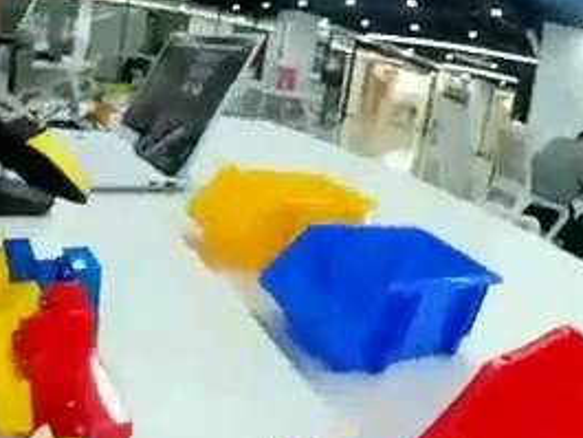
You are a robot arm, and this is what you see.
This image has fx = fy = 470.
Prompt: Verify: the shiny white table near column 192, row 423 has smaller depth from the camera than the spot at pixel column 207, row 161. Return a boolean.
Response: true

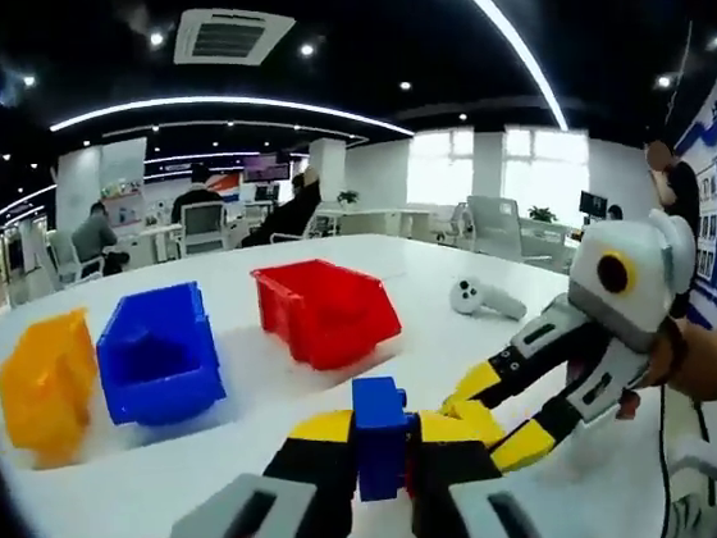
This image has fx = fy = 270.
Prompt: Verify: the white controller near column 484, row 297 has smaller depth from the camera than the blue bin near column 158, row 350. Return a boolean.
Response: false

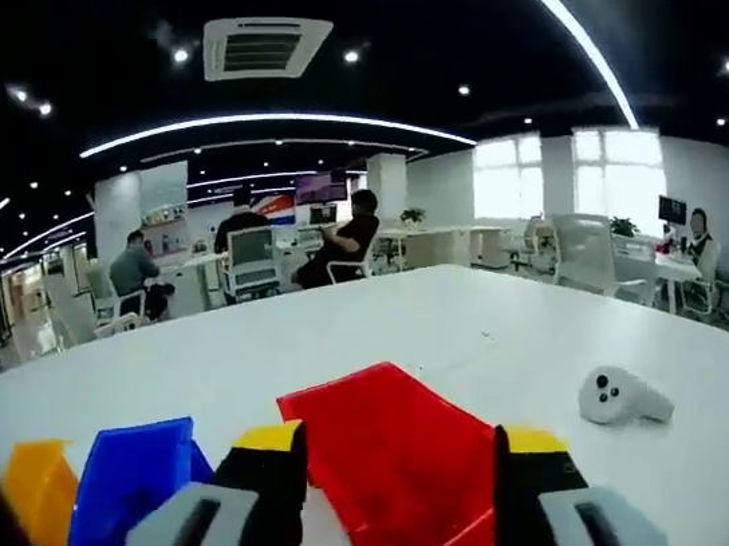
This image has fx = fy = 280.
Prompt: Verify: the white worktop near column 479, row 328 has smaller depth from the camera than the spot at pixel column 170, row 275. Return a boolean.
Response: true

